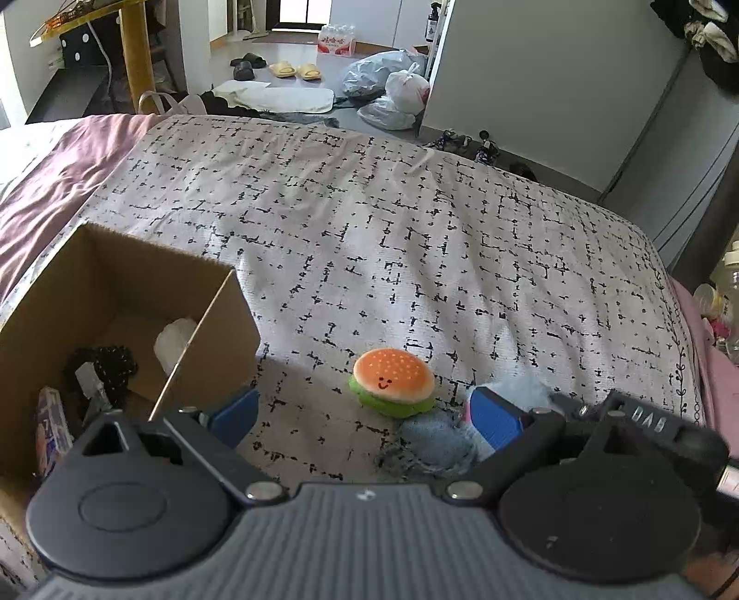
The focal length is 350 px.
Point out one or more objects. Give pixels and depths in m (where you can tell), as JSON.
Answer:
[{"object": "mauve blanket", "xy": [55, 184]}, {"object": "open cardboard box", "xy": [203, 323], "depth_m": 0.160}, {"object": "plush burger", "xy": [394, 381], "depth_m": 0.229}, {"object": "white cabinet", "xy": [554, 70], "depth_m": 0.908}, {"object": "patterned bedspread", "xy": [369, 231], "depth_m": 0.344}]

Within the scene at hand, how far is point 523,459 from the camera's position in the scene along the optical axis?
0.07 m

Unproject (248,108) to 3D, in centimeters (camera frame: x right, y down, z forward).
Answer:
(-52.2, -90.1, 129.7)

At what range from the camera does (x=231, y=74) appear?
5.150 feet

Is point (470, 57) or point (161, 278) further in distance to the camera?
point (470, 57)

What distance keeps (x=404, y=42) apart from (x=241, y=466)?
2.59 meters

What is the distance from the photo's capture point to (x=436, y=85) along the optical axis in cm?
110.8

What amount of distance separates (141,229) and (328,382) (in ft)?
0.90

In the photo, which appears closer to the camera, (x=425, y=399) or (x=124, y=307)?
(x=425, y=399)

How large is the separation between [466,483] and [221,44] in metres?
3.01

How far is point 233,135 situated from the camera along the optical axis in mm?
421

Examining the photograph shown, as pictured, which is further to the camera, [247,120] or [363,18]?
[363,18]

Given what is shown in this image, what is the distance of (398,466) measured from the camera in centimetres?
21.4

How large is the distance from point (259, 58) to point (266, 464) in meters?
2.24

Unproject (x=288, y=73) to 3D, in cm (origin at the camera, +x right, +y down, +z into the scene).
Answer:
(-42.3, -131.2, 155.9)

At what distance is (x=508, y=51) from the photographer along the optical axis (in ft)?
2.99

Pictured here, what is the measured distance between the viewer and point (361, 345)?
277 mm

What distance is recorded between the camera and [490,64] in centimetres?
97.9
